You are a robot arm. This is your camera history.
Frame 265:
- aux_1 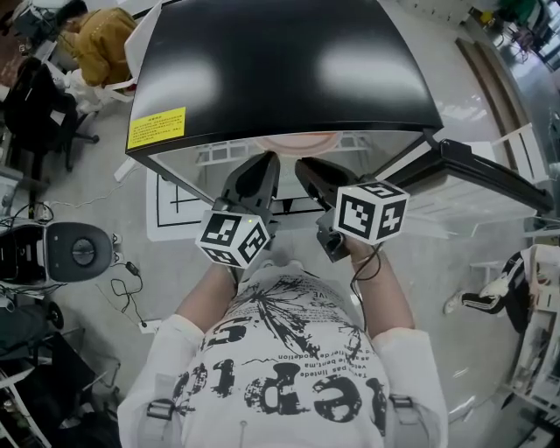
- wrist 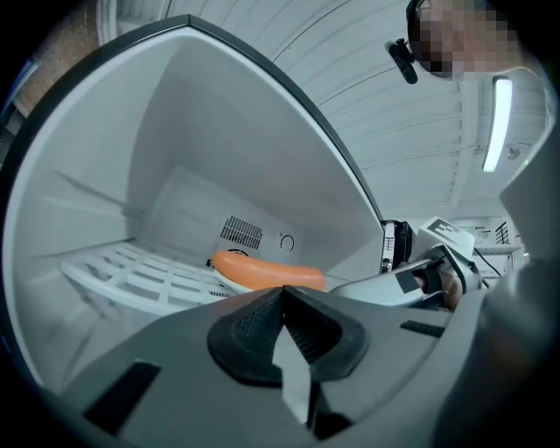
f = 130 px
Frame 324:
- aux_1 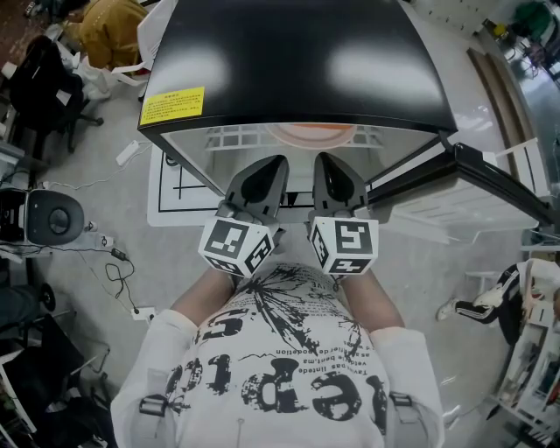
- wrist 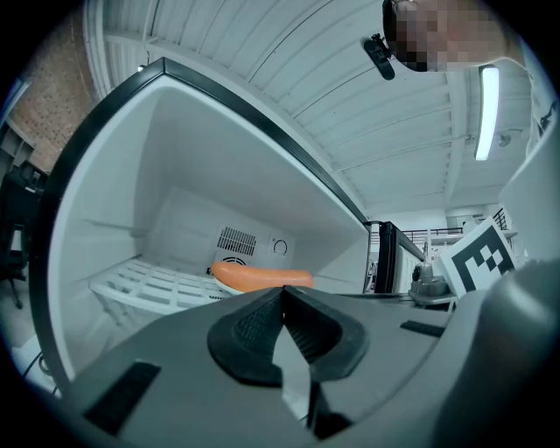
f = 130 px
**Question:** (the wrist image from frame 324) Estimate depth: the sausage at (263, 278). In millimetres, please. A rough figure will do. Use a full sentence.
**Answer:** The distance from the camera to the sausage at (263, 278) is 180 millimetres.

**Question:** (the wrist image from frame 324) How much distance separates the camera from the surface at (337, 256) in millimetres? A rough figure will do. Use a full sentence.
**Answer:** As far as I can tell, the surface at (337, 256) is 284 millimetres from the camera.

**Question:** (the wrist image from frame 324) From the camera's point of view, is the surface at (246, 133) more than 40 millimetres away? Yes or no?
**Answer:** yes

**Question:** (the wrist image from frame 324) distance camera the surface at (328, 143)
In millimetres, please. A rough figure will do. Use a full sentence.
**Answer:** The distance from the camera to the surface at (328, 143) comes out to 1807 millimetres.

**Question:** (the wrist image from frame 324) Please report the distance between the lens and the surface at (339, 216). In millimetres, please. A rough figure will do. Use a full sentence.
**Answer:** The surface at (339, 216) has a depth from the camera of 208 millimetres.

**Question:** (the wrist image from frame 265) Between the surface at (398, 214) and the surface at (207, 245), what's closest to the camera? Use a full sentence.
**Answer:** Checking the surface at (398, 214) against the surface at (207, 245), the one with less depth is the surface at (207, 245).

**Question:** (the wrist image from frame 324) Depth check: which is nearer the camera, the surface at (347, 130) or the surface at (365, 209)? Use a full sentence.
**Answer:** Measured from the camera, the closer of the surface at (347, 130) and the surface at (365, 209) is the surface at (347, 130).

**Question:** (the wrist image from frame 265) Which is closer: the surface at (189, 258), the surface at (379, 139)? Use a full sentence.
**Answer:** Of the surface at (189, 258) and the surface at (379, 139), the shallower in depth is the surface at (189, 258).

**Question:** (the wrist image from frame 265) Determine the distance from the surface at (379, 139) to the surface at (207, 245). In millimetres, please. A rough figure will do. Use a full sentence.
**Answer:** The 3D distance between the surface at (379, 139) and the surface at (207, 245) comes to 2250 millimetres.

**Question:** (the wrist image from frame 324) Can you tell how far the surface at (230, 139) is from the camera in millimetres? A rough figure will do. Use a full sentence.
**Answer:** The distance from the camera to the surface at (230, 139) comes out to 103 millimetres.

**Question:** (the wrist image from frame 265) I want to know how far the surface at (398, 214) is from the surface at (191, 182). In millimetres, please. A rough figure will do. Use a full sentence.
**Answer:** From the surface at (398, 214) to the surface at (191, 182) it is 3790 millimetres.

